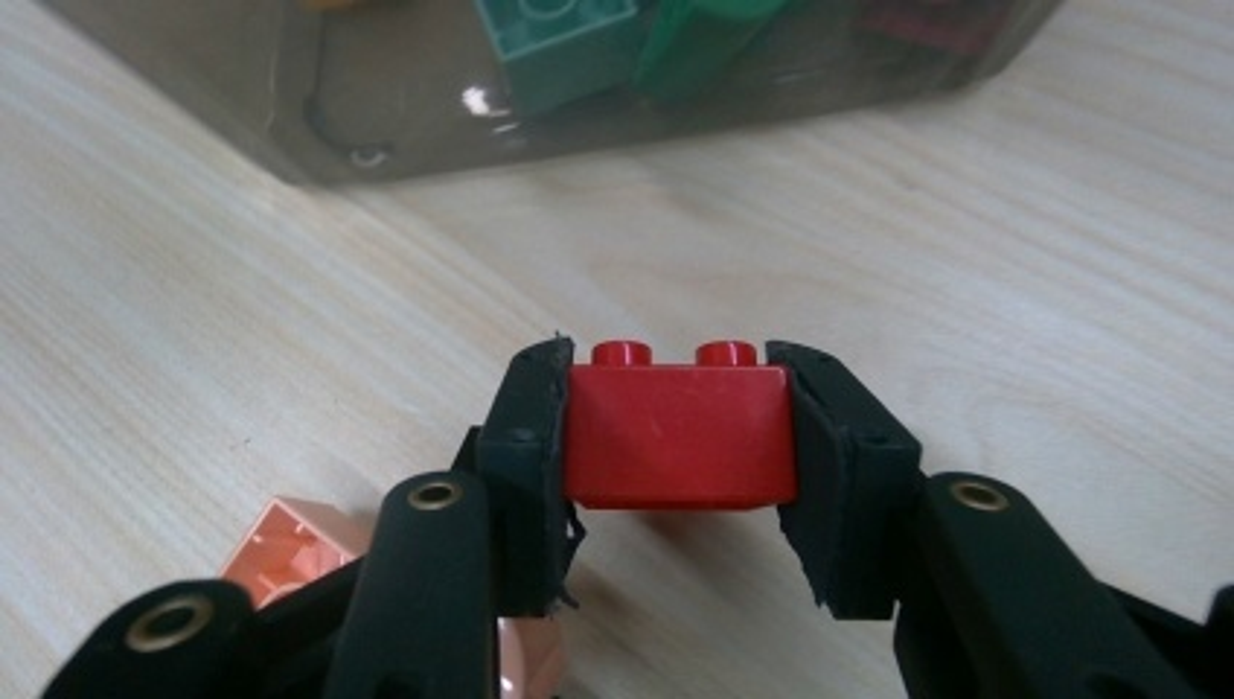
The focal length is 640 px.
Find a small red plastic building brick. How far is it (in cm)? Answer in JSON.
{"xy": [679, 429], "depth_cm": 8.0}
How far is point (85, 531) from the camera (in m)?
0.139
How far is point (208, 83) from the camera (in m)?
0.119
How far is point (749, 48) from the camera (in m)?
0.133
